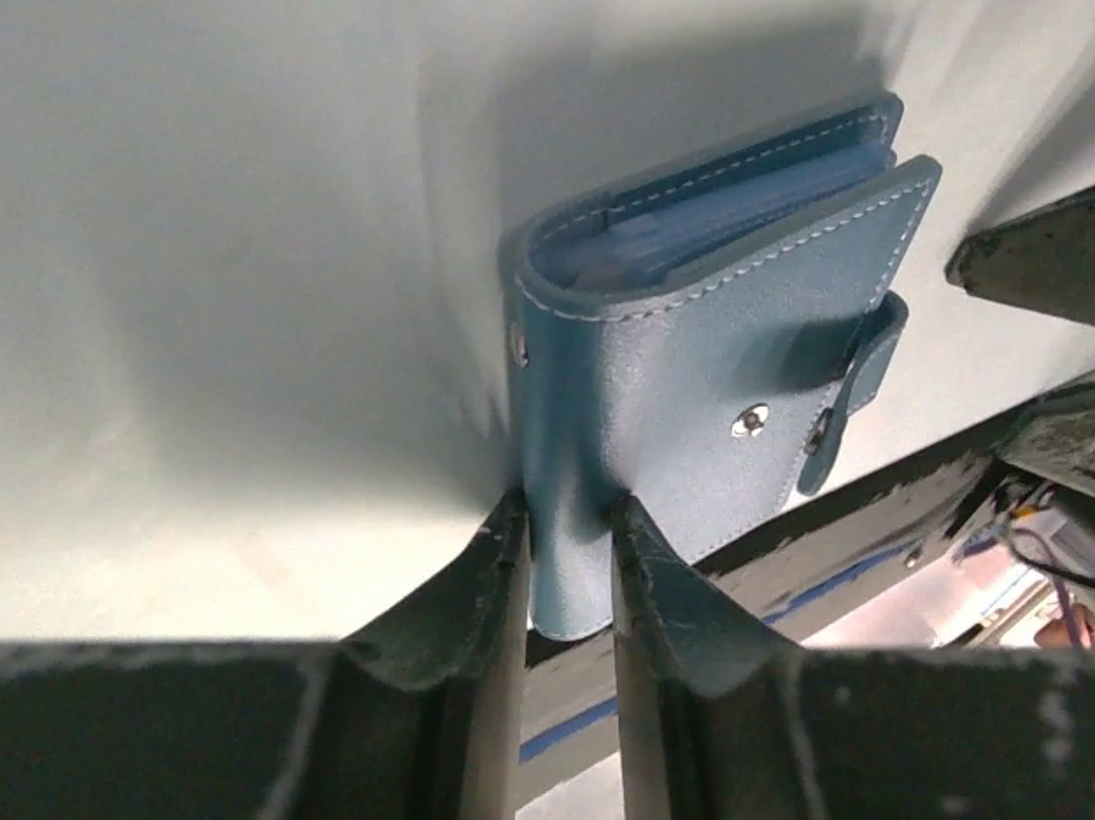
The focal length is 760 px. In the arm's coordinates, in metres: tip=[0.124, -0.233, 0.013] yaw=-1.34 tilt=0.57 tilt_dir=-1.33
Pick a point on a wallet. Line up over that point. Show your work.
Wallet: pixel (708, 318)
Going straight down, the gripper lands at: (555, 486)
Offset right in the image ≈ 0.018 m
Offset up in the image ≈ 0.050 m
Image right, in the arm's axes = (cos(yaw), sin(yaw)) = (cos(-1.34), sin(-1.34)) = (0.229, -0.973)
Image up, in the arm's axes = (-sin(yaw), cos(yaw)) = (0.973, 0.229)
Move = offset right × image right + offset up × image up = 0.018 × (0.229, -0.973) + 0.050 × (0.973, 0.229) = (0.053, -0.006) m
Goal = tip + move = (0.124, -0.233) + (0.053, -0.006) = (0.177, -0.239) m
Length of the move = √(0.053² + (-0.006)²) = 0.053 m
Lined up already (within 0.02 m)? 0.053 ≥ 0.02, so no
